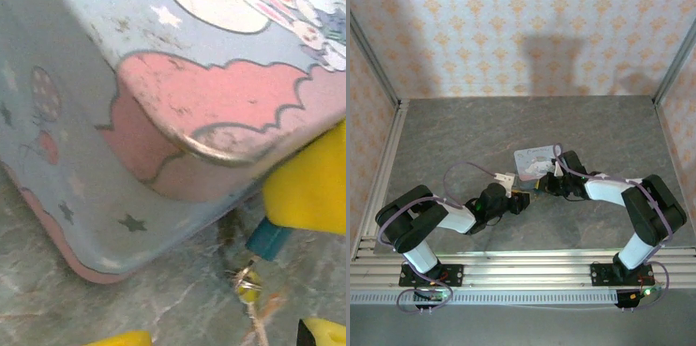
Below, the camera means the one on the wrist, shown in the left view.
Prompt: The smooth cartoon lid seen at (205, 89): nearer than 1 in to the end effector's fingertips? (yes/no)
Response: no

